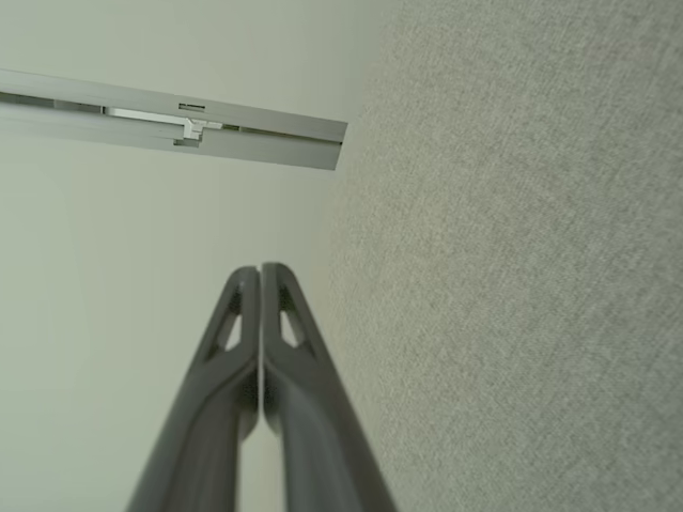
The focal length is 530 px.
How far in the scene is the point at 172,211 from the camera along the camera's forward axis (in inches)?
30.19

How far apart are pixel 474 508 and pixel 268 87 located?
598mm

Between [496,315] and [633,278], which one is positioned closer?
[633,278]

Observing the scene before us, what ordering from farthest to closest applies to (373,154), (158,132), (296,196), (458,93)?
1. (296,196)
2. (158,132)
3. (373,154)
4. (458,93)

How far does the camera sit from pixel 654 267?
17.1 cm

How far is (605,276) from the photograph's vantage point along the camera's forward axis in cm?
18.5

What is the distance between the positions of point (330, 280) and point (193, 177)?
41.3 cm

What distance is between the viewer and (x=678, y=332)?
16.3cm

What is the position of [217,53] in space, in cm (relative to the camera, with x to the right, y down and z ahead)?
(-16.0, -26.4, 66.3)

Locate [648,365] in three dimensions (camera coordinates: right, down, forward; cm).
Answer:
(8.8, 3.1, 17.1)

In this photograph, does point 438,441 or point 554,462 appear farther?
point 438,441

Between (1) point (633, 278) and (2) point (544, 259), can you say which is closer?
(1) point (633, 278)

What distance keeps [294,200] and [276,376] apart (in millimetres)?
739

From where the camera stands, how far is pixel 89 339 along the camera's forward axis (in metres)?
0.857

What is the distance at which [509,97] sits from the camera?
23.7cm

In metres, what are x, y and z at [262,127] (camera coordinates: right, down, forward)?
(-0.111, -0.181, 0.734)

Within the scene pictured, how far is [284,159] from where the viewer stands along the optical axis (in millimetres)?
769

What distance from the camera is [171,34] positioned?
24.97 inches

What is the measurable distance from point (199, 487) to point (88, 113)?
714 millimetres

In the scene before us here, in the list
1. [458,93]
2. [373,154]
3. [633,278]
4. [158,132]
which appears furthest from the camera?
[158,132]

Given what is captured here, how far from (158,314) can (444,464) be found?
708 mm

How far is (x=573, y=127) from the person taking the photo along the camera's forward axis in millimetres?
202

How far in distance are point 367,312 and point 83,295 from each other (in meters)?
0.639
